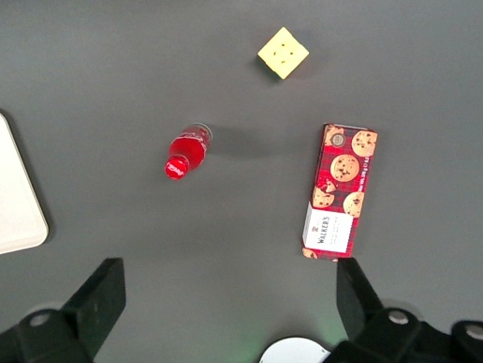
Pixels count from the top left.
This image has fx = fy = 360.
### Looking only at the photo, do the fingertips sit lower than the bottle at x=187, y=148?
Yes.

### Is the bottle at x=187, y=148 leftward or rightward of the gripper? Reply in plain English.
To line up with the bottle at x=187, y=148, the gripper must shift left.

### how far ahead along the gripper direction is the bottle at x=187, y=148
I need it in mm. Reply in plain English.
The approach-axis offset between the TCP and the bottle at x=187, y=148 is 345 mm.

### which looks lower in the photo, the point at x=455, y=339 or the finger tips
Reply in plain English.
In the photo, the point at x=455, y=339 appears lower than the finger tips.

